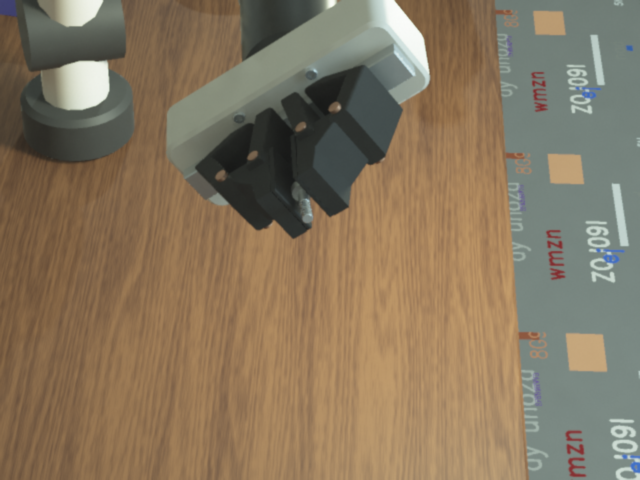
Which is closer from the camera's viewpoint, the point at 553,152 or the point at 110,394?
the point at 110,394

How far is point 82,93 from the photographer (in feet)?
4.108

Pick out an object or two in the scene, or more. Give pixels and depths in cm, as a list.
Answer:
- bolt (303,202): 68.0 cm

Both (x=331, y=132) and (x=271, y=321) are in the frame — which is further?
(x=271, y=321)

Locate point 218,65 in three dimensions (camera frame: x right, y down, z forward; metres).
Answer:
(-0.074, -0.128, 1.366)

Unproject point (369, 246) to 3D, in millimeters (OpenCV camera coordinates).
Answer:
(32, 4, 1205)

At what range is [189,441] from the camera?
1065 millimetres

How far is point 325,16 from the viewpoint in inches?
28.31

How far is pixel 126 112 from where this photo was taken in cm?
127.0

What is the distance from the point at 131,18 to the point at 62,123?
190 mm

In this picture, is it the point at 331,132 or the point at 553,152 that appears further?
the point at 553,152

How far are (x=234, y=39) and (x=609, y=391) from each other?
0.991 metres

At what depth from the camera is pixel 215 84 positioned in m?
0.737

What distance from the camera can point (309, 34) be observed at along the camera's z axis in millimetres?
718

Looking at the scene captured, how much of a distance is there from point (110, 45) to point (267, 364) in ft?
0.836

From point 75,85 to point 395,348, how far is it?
0.964ft

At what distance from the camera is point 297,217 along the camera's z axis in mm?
686

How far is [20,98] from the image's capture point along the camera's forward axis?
1275 millimetres
